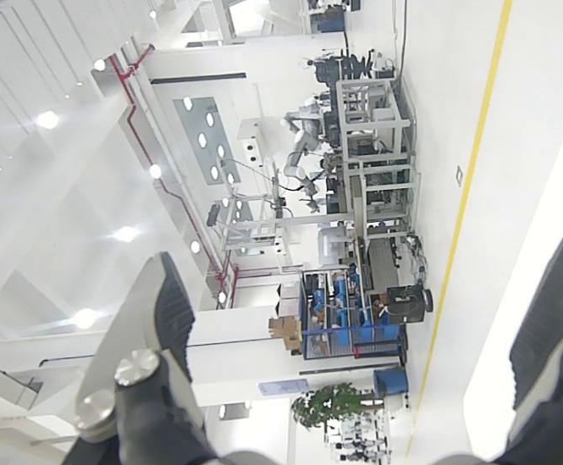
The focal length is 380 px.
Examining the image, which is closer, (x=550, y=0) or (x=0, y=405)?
(x=550, y=0)

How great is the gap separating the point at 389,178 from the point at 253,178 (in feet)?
10.263

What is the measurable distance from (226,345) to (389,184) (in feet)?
12.894

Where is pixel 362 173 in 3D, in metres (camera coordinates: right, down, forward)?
(0.932, -0.663, 4.098)

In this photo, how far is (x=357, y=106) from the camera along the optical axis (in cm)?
433.2

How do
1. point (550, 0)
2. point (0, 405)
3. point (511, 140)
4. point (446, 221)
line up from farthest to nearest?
point (0, 405) > point (446, 221) > point (511, 140) > point (550, 0)

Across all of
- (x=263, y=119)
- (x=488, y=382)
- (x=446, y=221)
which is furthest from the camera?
(x=263, y=119)

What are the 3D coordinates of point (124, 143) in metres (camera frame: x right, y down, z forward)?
(-2.171, -1.300, 5.995)

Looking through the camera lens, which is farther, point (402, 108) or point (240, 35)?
point (240, 35)

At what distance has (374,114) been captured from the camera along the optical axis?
4035 millimetres

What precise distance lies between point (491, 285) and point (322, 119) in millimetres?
2922

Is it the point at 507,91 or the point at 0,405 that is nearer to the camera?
the point at 507,91

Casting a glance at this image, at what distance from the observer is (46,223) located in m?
4.819

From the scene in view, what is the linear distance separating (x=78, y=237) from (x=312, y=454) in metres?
5.389

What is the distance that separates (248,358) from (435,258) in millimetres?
3778

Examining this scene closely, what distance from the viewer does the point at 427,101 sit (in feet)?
10.800

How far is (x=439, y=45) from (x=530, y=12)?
4.415 ft

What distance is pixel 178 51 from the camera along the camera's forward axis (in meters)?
6.036

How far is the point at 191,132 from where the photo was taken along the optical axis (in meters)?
6.788

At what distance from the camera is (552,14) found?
1.337 m

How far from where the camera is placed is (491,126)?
2.021 meters

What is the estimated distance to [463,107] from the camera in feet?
7.873

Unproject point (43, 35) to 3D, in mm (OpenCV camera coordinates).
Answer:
(-1965, -1693, 3690)
